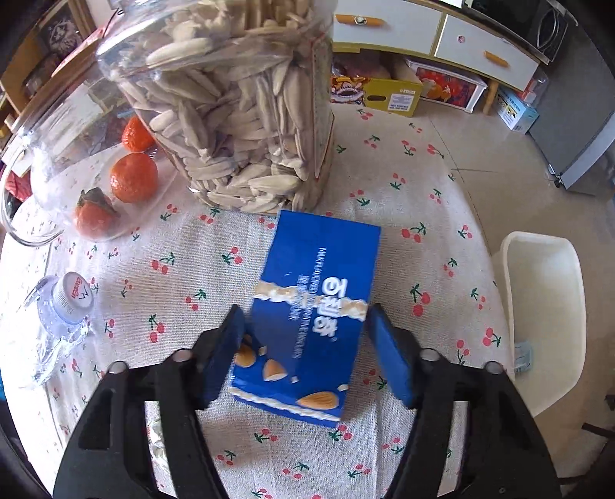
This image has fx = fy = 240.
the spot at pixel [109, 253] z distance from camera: 13 cm.
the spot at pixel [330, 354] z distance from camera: 9 cm.
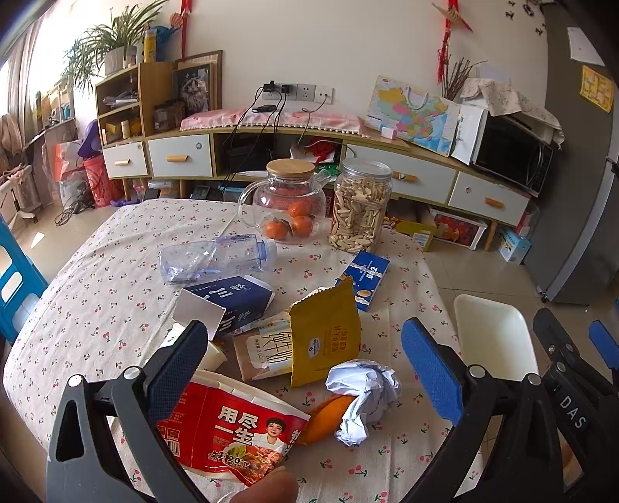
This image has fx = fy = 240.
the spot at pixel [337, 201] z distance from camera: 38 cm.
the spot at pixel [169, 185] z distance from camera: 105 cm.
